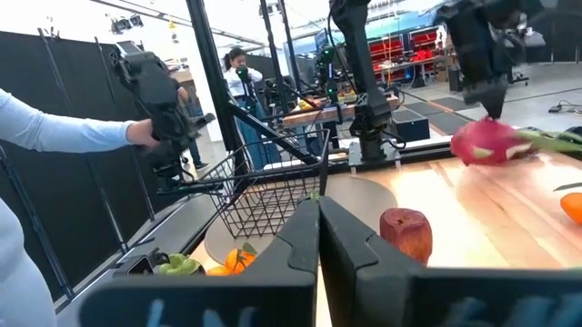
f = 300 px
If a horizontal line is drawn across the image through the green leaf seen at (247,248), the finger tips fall above it.
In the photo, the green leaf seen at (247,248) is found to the left of the gripper.
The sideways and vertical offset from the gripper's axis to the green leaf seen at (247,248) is 72 millimetres left and 209 millimetres down.
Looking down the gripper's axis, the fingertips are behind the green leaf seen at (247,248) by 258 millimetres.
